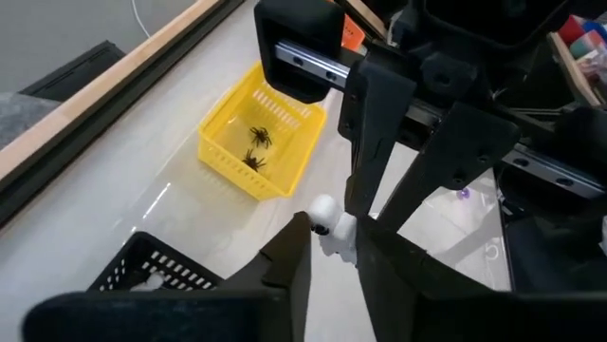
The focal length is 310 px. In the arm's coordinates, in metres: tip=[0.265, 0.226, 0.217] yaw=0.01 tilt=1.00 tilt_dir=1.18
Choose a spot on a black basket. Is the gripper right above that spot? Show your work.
Black basket: pixel (146, 256)
Where the gripper would land: (318, 236)
Offset right in the image ≈ -0.047 m
Offset up in the image ≈ 0.027 m, after correcting for the viewing angle (in raw pixels, the point is below the landing spot)
Image right, in the arm's axes = (cos(yaw), sin(yaw)) = (cos(0.01), sin(0.01)) = (1.000, 0.010)
Image up, in the arm's axes = (-sin(yaw), cos(yaw)) = (-0.010, 1.000)
Move = offset right × image right + offset up × image up = -0.047 × (1.000, 0.010) + 0.027 × (-0.010, 1.000) = (-0.047, 0.027) m
Goal = tip + move = (0.265, 0.226) + (-0.047, 0.027) = (0.218, 0.253) m
Length of the move = √((-0.047)² + 0.027²) = 0.054 m
Lined up (within 0.02 m)? 0.054 ≥ 0.02, so no
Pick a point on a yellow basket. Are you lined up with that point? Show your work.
Yellow basket: pixel (253, 107)
Where the gripper would land: (318, 236)
Offset right in the image ≈ 0.036 m, after correcting for the viewing angle (in raw pixels, the point is left of the landing spot)
Offset up in the image ≈ 0.246 m
Image right, in the arm's axes = (cos(yaw), sin(yaw)) = (cos(0.01), sin(0.01)) = (1.000, 0.010)
Image up, in the arm's axes = (-sin(yaw), cos(yaw)) = (-0.010, 1.000)
Move = offset right × image right + offset up × image up = 0.036 × (1.000, 0.010) + 0.246 × (-0.010, 1.000) = (0.034, 0.246) m
Goal = tip + move = (0.265, 0.226) + (0.034, 0.246) = (0.299, 0.472) m
Length of the move = √(0.034² + 0.246²) = 0.248 m
Lined up (within 0.02 m)? 0.248 ≥ 0.02, so no
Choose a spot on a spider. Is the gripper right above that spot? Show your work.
Spider: pixel (262, 139)
Where the gripper would land: (318, 236)
Offset right in the image ≈ 0.053 m, after correcting for the viewing angle (in raw pixels, the point is left of the landing spot)
Offset up in the image ≈ 0.201 m
Image right, in the arm's axes = (cos(yaw), sin(yaw)) = (cos(0.01), sin(0.01)) = (1.000, 0.010)
Image up, in the arm's axes = (-sin(yaw), cos(yaw)) = (-0.010, 1.000)
Move = offset right × image right + offset up × image up = 0.053 × (1.000, 0.010) + 0.201 × (-0.010, 1.000) = (0.051, 0.202) m
Goal = tip + move = (0.265, 0.226) + (0.051, 0.202) = (0.316, 0.428) m
Length of the move = √(0.051² + 0.202²) = 0.208 m
Lined up (within 0.02 m)? 0.208 ≥ 0.02, so no
